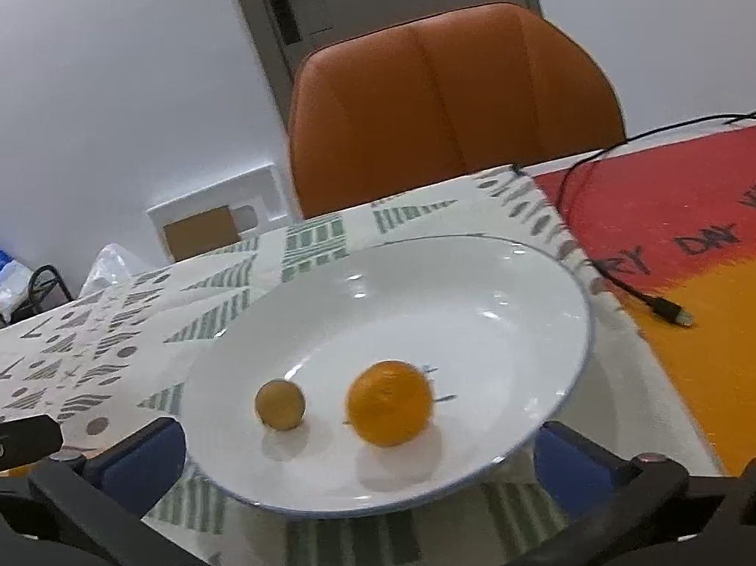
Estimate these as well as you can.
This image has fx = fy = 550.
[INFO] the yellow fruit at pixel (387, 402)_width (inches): 1.5
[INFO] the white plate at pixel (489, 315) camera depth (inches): 11.6
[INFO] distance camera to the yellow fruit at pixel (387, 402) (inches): 9.0
